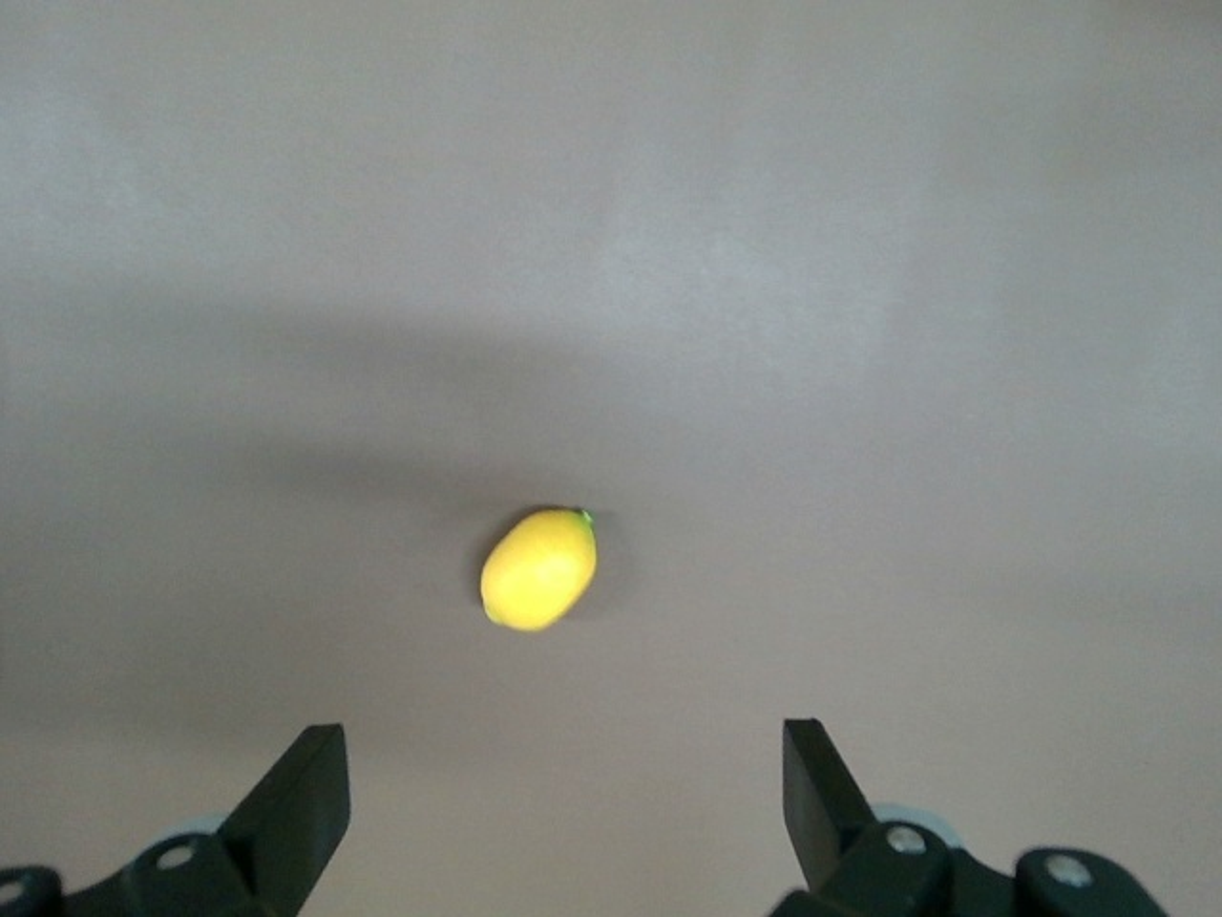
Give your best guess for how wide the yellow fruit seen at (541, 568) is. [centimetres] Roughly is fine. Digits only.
7
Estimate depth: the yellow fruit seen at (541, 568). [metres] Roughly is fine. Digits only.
0.46
